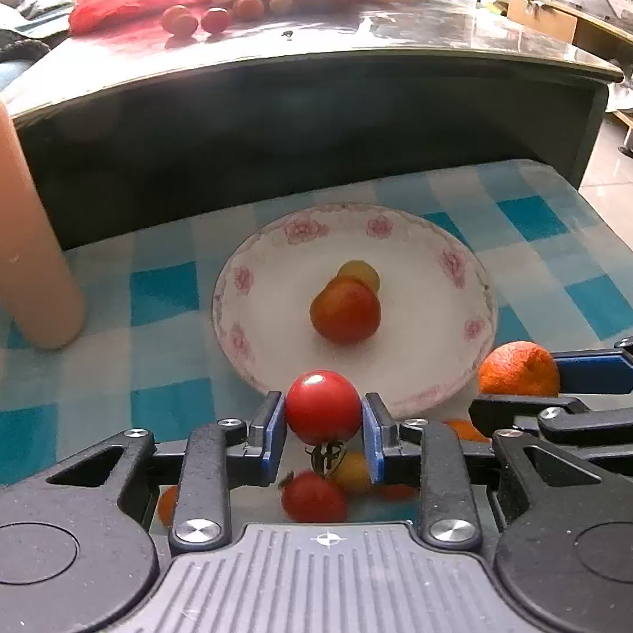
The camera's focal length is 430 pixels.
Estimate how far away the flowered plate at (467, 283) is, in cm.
27.9
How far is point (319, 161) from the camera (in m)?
0.366
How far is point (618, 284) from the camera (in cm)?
32.0
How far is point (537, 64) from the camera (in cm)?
32.4
